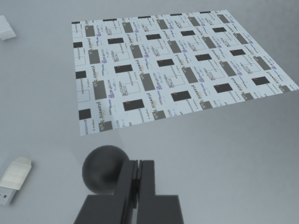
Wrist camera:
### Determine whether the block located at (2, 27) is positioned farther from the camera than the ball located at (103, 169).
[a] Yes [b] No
[a] Yes

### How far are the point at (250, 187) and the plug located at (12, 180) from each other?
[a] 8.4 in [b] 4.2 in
[a] 8.4 in

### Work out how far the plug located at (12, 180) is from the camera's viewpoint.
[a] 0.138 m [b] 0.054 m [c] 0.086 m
[a] 0.138 m

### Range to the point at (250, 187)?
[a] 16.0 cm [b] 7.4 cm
[a] 16.0 cm

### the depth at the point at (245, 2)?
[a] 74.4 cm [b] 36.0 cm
[b] 36.0 cm

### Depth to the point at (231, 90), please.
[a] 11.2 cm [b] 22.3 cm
[b] 22.3 cm

